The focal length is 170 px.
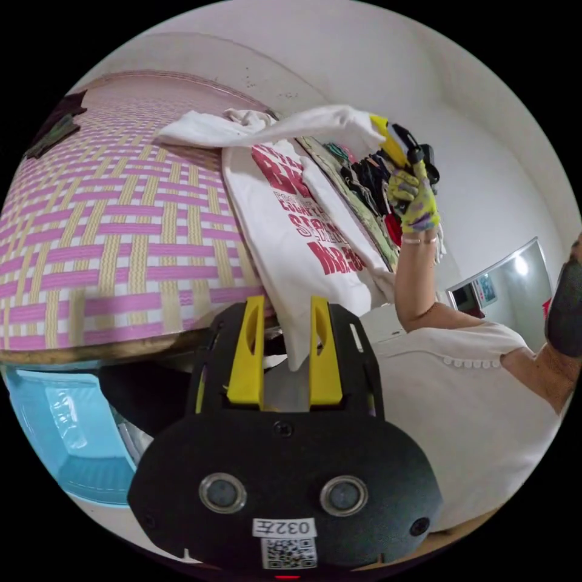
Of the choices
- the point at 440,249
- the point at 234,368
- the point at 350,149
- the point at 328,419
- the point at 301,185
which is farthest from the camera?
the point at 350,149

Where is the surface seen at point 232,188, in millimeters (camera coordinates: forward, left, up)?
(206, 86, 155)

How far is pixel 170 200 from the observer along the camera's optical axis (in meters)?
0.140

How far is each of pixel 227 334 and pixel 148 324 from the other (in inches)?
2.74

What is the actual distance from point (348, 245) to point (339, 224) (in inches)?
2.41

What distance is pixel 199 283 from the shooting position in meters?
0.137

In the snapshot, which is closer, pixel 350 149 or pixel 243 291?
pixel 243 291

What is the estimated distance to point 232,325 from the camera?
9.4cm

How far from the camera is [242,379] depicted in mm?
67

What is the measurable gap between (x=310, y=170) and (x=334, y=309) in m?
0.581

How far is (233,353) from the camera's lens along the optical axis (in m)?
0.079

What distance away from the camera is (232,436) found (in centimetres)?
4.3

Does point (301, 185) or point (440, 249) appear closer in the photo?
point (301, 185)

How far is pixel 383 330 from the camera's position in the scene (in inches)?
64.48

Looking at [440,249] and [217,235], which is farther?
[440,249]

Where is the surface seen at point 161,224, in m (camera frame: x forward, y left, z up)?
(0.127, 0.127, 0.071)

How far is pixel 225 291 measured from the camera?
15.3 cm

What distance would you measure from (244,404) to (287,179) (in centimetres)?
44.7

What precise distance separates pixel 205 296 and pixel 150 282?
4.9 centimetres

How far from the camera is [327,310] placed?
0.349 ft

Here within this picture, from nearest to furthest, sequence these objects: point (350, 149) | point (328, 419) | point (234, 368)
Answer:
point (328, 419)
point (234, 368)
point (350, 149)

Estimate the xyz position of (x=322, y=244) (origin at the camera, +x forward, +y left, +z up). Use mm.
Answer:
(304, -54, 98)

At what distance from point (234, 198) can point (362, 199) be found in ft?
3.112
